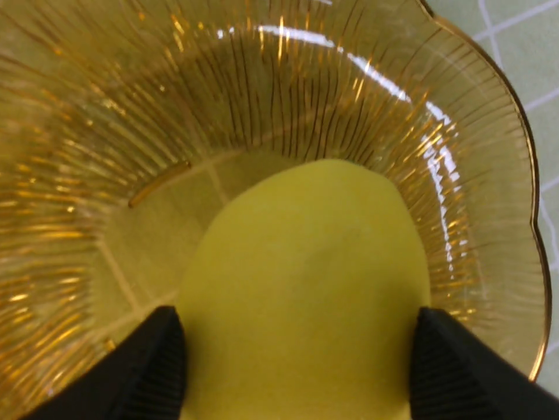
### Can you tell how far point (x=161, y=216) is from the camera (cm)? No need to be exact.
20

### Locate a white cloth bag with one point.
no white cloth bag visible

### How far into the scene is point (x=239, y=37), counting from the camera (cm)? No need to be exact.
18

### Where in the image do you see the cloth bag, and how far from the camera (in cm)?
not in this picture

### Report the depth value at the plate seen at (x=29, y=146). Use cm. No need to be exact.
18

